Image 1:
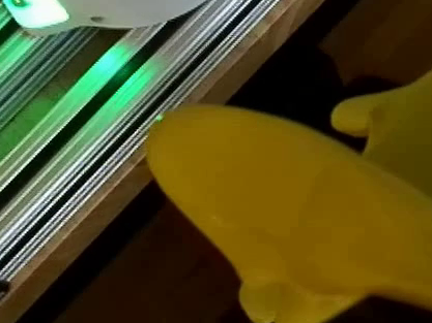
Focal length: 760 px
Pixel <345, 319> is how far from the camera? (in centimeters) Roughly 11.4cm.
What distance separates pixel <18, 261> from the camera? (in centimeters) About 47.5cm.
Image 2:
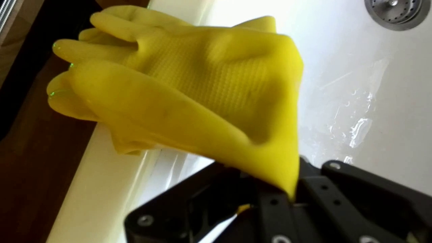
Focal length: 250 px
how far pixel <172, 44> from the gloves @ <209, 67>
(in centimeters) 3.3cm
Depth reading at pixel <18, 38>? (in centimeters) I'd say 35.8cm.
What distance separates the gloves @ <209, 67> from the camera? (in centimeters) The camera is 13.8cm from the gloves @ <209, 67>.
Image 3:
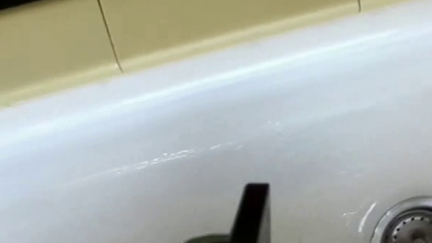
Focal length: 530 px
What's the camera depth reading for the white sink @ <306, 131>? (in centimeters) Approximately 51.9cm.
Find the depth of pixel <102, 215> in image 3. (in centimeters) Roughly 54.6cm from the viewpoint.
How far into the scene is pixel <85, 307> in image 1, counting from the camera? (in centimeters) Pixel <85, 307> in image 1 sits about 131.9cm away.
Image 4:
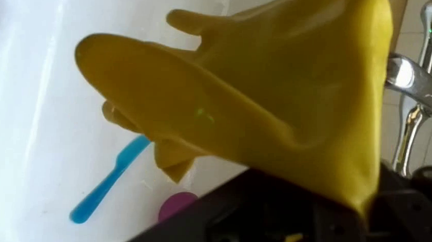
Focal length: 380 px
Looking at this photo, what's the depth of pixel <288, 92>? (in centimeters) Pixel <288, 92> sits about 11.3cm away.
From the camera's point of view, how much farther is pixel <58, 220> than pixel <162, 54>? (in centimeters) About 43.5cm.
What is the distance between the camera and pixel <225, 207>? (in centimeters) About 10.5cm from the camera.
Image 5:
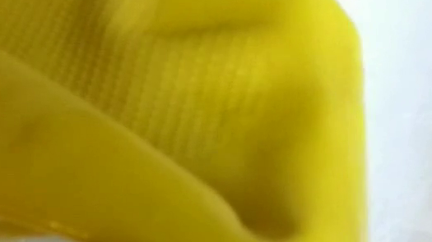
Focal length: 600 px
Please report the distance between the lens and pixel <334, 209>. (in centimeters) 12.7cm.
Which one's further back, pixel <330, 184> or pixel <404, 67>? It would be pixel <404, 67>.
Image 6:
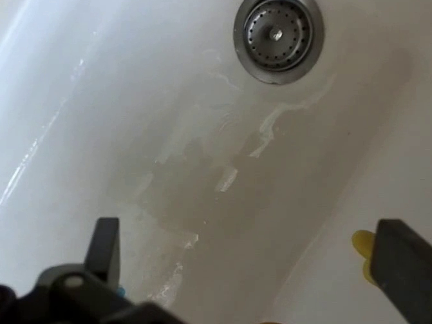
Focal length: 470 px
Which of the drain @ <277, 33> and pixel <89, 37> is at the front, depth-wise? Should be pixel <89, 37>.
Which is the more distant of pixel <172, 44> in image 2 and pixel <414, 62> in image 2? Pixel <414, 62> in image 2 is further.
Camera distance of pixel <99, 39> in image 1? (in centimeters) Close to 47.7cm.
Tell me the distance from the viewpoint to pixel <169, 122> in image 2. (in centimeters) Close to 12.1cm.
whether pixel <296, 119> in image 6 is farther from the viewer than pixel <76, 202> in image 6 yes
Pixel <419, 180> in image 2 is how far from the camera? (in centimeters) That's 38.8cm.
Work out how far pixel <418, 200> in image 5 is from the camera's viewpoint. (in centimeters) The depth is 35.9cm.
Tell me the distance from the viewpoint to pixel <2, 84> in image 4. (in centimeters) Its depth is about 48.5cm.
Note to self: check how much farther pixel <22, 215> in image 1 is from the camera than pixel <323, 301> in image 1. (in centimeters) By about 32.9cm.
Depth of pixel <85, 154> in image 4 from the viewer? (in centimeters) About 55.7cm.
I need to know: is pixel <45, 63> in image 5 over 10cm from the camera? yes
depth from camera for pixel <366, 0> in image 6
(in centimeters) Somewhere near 58.3cm.
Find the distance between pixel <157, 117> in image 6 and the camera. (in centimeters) It's roughly 51.8cm from the lens.
